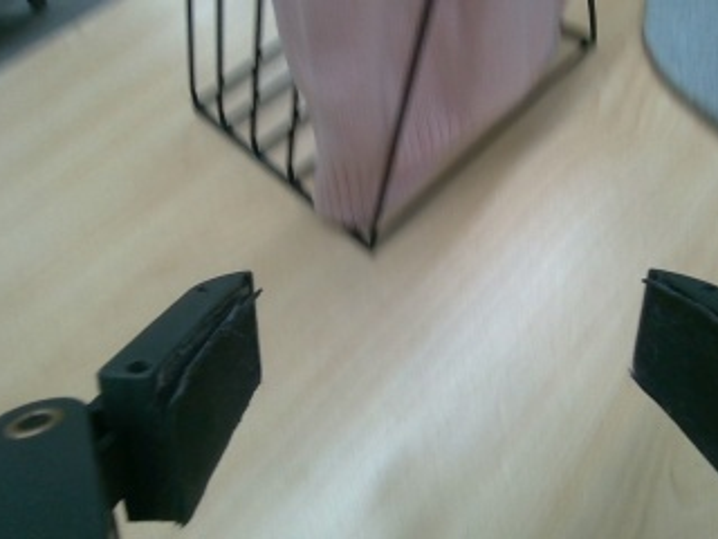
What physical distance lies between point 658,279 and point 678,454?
0.406ft

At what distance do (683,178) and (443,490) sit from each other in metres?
0.186

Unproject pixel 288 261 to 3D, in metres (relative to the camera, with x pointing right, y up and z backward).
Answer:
(-0.034, 0.004, -0.241)

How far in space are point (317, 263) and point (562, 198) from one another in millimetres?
124

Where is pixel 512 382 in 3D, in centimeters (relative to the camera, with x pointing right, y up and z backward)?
(6.3, -4.6, -19.4)

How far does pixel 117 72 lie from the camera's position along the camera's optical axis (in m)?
0.337

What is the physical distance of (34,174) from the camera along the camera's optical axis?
0.987 ft

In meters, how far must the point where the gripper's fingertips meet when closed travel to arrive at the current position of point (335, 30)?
0.099

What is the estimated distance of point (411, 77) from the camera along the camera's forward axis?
0.588ft

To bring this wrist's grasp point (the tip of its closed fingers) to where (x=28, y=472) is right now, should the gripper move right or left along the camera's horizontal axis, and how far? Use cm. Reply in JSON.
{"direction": "left", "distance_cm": 5.5}

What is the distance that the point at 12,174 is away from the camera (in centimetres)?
30.4

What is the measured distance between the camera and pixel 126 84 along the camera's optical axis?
330mm

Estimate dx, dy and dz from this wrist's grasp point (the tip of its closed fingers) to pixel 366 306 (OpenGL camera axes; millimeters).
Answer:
(-15, -10, -110)

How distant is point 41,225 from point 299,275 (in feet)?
0.509

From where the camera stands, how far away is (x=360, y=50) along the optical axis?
0.164 meters

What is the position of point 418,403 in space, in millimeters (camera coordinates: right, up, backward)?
(25, -54, -197)

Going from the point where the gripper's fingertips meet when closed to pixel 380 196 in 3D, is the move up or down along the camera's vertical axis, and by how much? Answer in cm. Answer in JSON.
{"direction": "up", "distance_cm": 3.9}

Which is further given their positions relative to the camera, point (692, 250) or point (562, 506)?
point (692, 250)

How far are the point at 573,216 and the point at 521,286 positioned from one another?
0.046m

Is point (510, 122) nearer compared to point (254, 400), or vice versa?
point (254, 400)

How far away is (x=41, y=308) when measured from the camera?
9.91 inches

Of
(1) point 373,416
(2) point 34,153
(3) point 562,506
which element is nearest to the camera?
(3) point 562,506

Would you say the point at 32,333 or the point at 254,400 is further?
the point at 32,333

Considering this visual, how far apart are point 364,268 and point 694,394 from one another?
16.4cm

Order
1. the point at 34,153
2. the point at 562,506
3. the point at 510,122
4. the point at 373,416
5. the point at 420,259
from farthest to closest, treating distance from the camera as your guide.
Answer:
the point at 34,153, the point at 510,122, the point at 420,259, the point at 373,416, the point at 562,506

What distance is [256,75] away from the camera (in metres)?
0.290

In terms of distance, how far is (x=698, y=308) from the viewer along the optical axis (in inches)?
3.01
